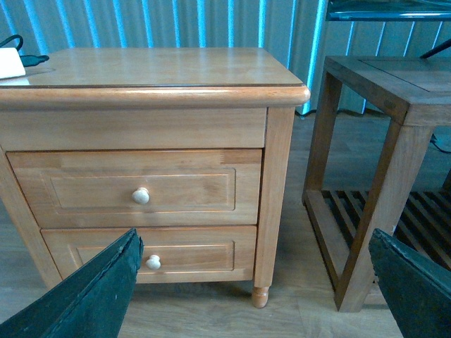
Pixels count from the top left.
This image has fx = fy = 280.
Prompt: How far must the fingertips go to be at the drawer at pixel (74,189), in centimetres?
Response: My estimate: 41.5 cm.

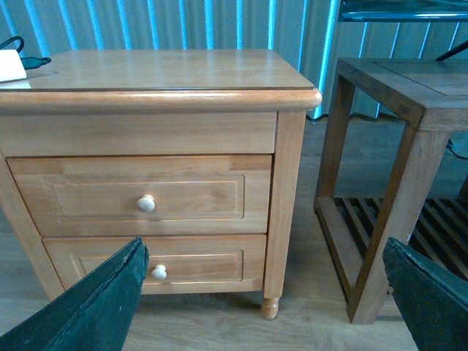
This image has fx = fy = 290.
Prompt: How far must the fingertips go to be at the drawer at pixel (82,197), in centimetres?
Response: My estimate: 41.1 cm.

